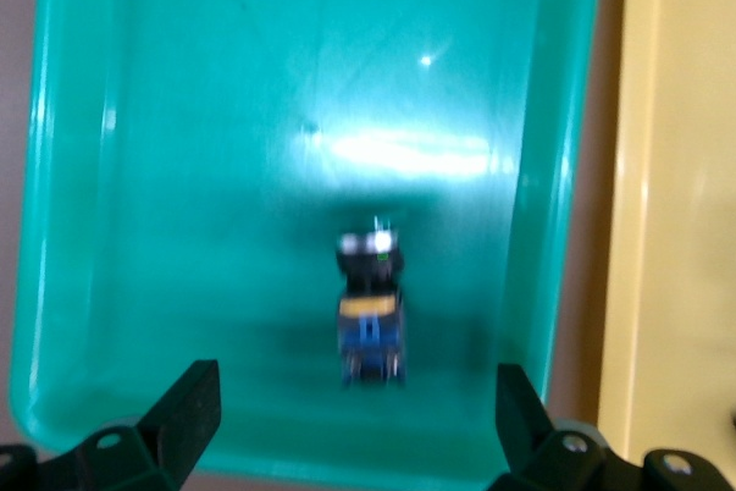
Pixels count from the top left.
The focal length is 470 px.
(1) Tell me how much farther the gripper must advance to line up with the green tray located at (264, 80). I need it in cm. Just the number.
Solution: 8.8
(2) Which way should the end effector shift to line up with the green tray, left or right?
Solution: left
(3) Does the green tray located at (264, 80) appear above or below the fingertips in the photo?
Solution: above
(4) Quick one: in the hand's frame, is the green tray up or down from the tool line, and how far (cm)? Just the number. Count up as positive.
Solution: 11.3
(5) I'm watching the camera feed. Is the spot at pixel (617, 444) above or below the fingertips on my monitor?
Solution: below
